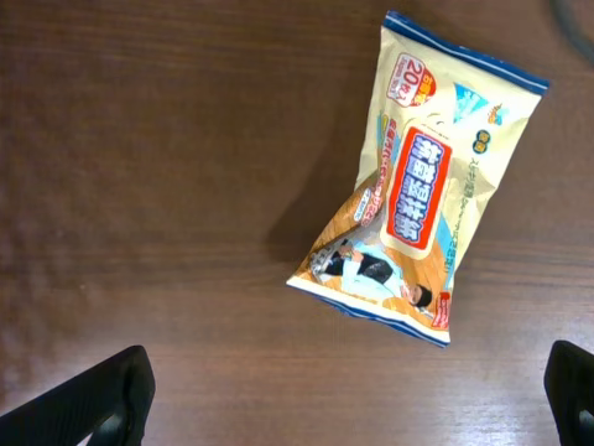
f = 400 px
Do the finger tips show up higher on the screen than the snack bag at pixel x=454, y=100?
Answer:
No.
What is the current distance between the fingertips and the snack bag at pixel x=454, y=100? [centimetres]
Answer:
25.6 cm in a straight line.
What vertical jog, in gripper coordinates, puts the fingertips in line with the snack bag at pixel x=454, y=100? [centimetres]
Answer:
Move the gripper 2.2 cm up.
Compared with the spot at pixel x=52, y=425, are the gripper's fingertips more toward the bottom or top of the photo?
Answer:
The gripper's fingertips are nearer the top of the photo than the spot at pixel x=52, y=425.
